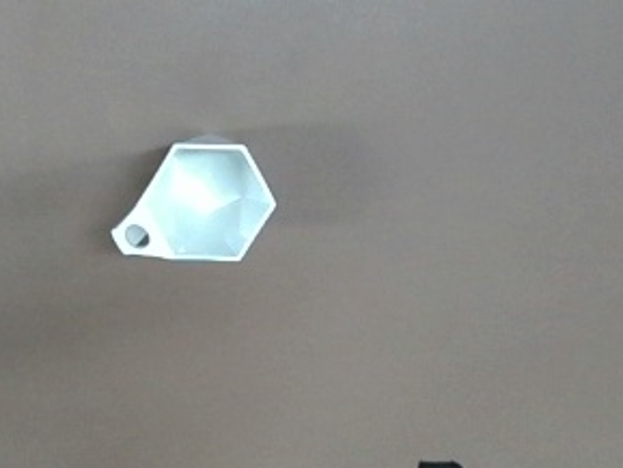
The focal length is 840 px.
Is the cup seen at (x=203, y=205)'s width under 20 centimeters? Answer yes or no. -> Yes
